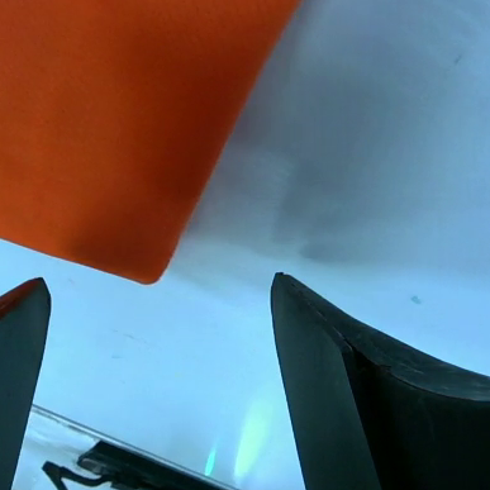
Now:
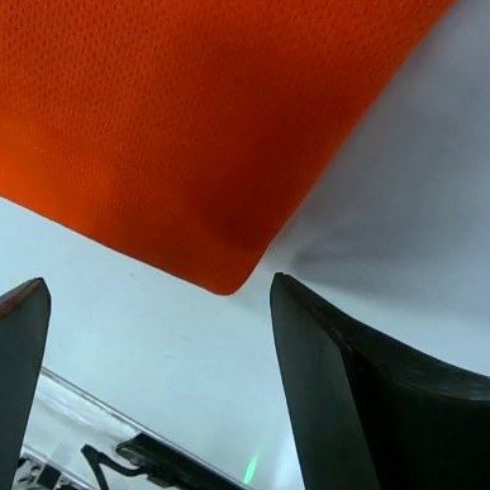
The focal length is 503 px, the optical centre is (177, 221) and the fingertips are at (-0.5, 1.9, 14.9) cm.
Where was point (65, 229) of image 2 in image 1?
out of view
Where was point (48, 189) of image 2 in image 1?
out of view
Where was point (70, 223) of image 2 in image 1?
[3, 234]
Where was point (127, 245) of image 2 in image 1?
[58, 247]
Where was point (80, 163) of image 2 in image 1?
[6, 174]
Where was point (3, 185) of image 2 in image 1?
out of view
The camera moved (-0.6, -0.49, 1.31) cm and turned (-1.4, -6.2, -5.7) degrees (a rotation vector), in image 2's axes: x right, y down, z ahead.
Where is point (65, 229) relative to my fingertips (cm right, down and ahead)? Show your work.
Same point in image 1: out of view, so can't triangulate
Estimated depth ≈ 19.6 cm
Right of the camera = (x - centre x) * depth / focal length = (65 - 177) * 19.6 / 503 = -4.4 cm
Down from the camera = (y - centre y) * depth / focal length = (229 - 221) * 19.6 / 503 = 0.3 cm
Offset = (right, down, depth) - fingertips = (-4.4, 0.3, 19.6) - (-0.5, 1.9, 14.9) = (-3.9, -1.6, 4.7) cm
Between the fingers? no
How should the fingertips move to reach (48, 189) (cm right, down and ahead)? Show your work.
Same point in image 1: out of view, so can't triangulate
Estimated depth ≈ 14.8 cm
Right of the camera = (x - centre x) * depth / focal length = (48 - 177) * 14.8 / 503 = -3.8 cm
Down from the camera = (y - centre y) * depth / focal length = (189 - 221) * 14.8 / 503 = -0.9 cm
Offset = (right, down, depth) - fingertips = (-3.8, -0.9, 14.8) - (-0.5, 1.9, 14.9) = (-3.3, -2.8, -0.1) cm
Between the fingers? no
